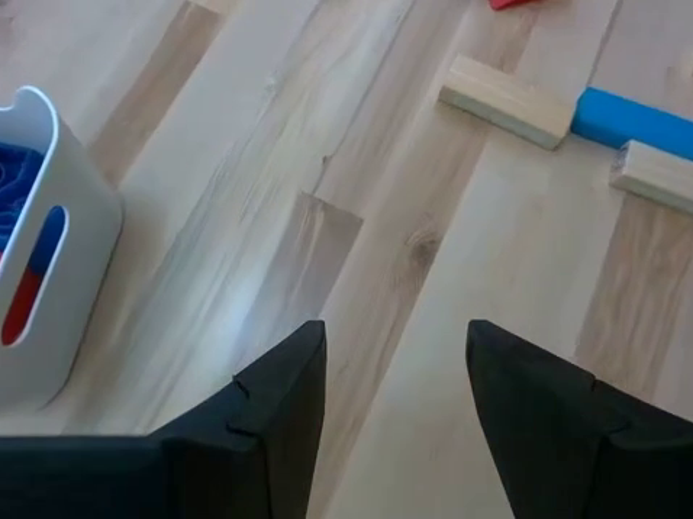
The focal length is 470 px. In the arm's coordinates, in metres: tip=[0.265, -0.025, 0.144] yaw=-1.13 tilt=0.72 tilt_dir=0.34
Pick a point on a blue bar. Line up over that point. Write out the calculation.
Blue bar: pixel (638, 126)
Where the gripper would land: (351, 396)
Offset right in the image ≈ 0.163 m
Offset up in the image ≈ 0.146 m
Image right, in the arm's axes = (cos(yaw), sin(yaw)) = (cos(-1.13), sin(-1.13)) = (0.427, -0.904)
Image up, in the arm's axes = (-sin(yaw), cos(yaw)) = (0.904, 0.427)
Move = offset right × image right + offset up × image up = 0.163 × (0.427, -0.904) + 0.146 × (0.904, 0.427) = (0.202, -0.085) m
Target = tip + move = (0.265, -0.025) + (0.202, -0.085) = (0.467, -0.110) m
Distance to move = √(0.202² + (-0.085)²) = 0.219 m
Lined up before the move (within 0.02 m)? 0.219 ≥ 0.02, so no
